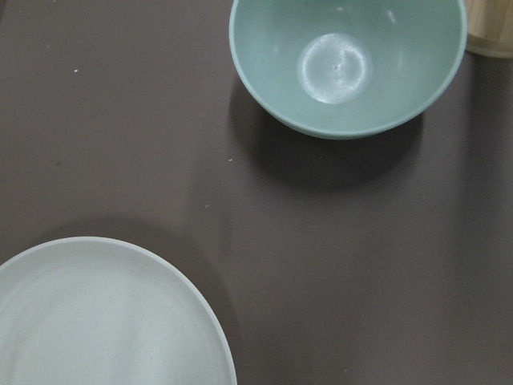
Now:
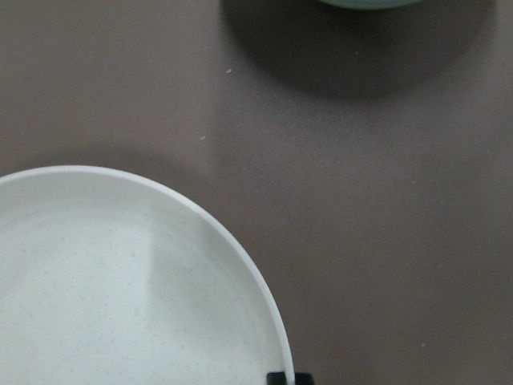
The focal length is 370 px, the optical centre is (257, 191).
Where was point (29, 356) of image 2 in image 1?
[69, 352]
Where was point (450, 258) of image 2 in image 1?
[373, 312]
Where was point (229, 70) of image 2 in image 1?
[231, 160]
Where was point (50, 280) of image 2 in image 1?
[89, 298]
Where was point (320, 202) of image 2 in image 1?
[285, 262]
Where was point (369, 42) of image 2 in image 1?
[332, 150]
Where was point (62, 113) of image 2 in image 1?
[109, 178]
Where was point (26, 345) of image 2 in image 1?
[68, 343]
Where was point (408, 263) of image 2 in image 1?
[343, 313]
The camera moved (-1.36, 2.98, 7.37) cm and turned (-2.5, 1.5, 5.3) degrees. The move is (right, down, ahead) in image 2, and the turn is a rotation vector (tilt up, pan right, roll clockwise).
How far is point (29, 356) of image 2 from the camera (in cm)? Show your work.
Same point in image 1: (69, 352)
Lens distortion: small
With the camera's turn undone = (69, 352) rotated by (2.5, -1.5, -5.3) degrees = (75, 352)
Shift in x = 75 − 29 = 46 px
Pixels from centre = 75 − 257 = -182 px
Depth = (focal length × move right − pixels from centre × move ahead) ÷ shift = (370 × (-1.36) − (-182) × 7.37) ÷ 46 = (-503.2 − (-1341.34)) ÷ 46 = 838.14 ÷ 46 = 18.2 cm
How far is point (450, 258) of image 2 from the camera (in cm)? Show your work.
Same point in image 1: (373, 312)
Lens distortion: small
With the camera's turn undone = (373, 312) rotated by (2.5, -1.5, -5.3) degrees = (371, 283)
Shift in x = 371 − 450 = -79 px
Pixels from centre = 371 − 257 = 114 px
Depth = (focal length × move right − pixels from centre × move ahead) ÷ shift = (370 × (-1.36) − 114 × 7.37) ÷ (-79) = (-503.2 − 840.18) ÷ (-79) = -1343.38 ÷ (-79) = 17.0 cm
